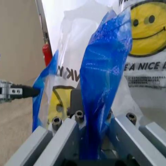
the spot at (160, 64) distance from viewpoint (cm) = 33.0
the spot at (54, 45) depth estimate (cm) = 89.1
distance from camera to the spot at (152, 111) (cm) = 37.1
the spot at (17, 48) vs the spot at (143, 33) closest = spot at (143, 33)
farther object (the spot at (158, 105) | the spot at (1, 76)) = spot at (1, 76)
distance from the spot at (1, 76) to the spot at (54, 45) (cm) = 150.3
